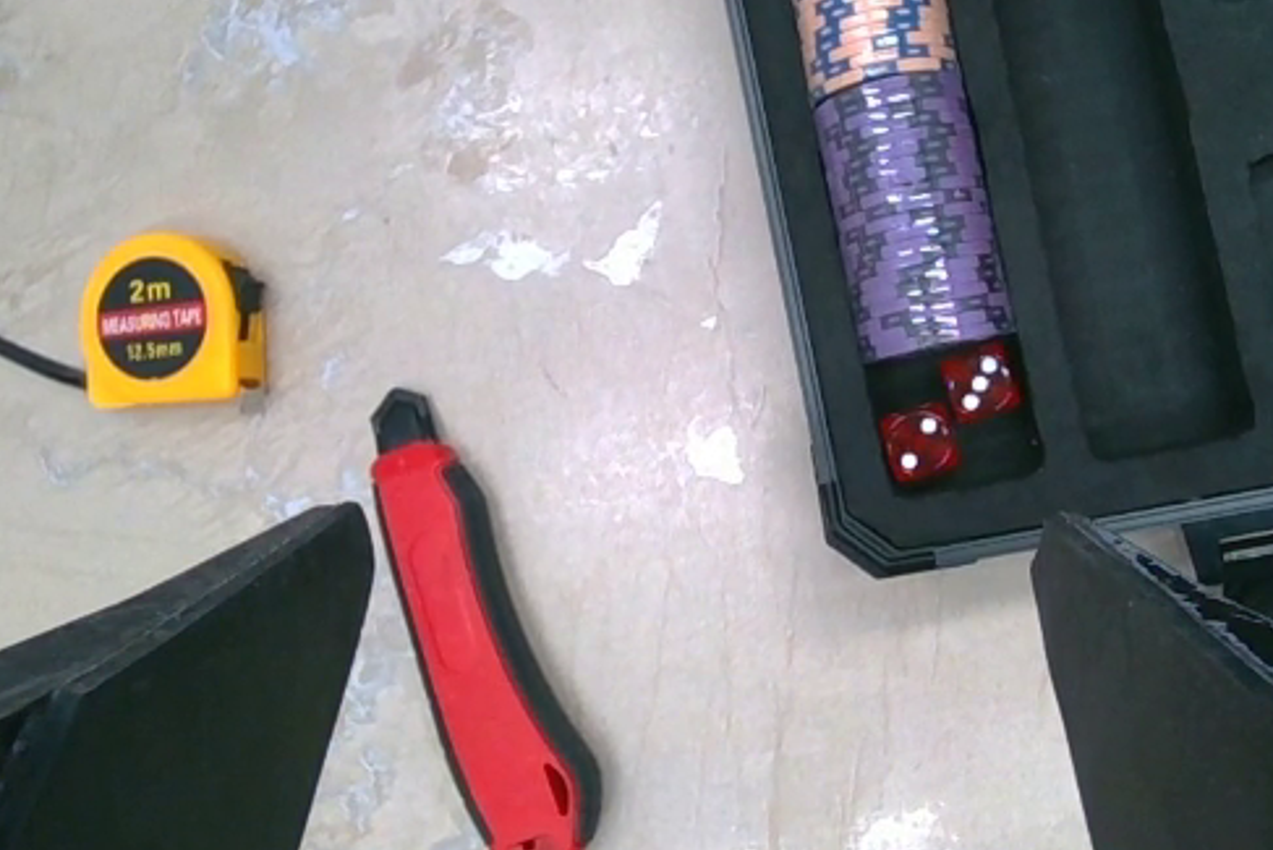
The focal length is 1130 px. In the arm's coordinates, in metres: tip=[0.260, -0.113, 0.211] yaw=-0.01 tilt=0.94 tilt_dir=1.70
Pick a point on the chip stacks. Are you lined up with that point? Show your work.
Chip stacks: pixel (892, 105)
Spot straight below the gripper: (827, 487)
Gap right in the picture ~ 0.018 m
Gap up in the picture ~ 0.095 m
Picture right, in the arm's axes = (cos(yaw), sin(yaw)) = (cos(-0.01), sin(-0.01)) = (1.000, -0.010)
Picture up, in the arm's axes = (-sin(yaw), cos(yaw)) = (0.010, 1.000)
Move = gap right * picture right + gap up * picture up = 0.018 * (1.000, -0.010) + 0.095 * (0.010, 1.000) = (0.019, 0.095) m
Target = tip + move = (0.260, -0.113) + (0.019, 0.095) = (0.279, -0.018) m
Length of the move = sqrt(0.019**2 + 0.095**2) = 0.097 m
Lined up (within 0.02 m)? 0.097 >= 0.02, so no
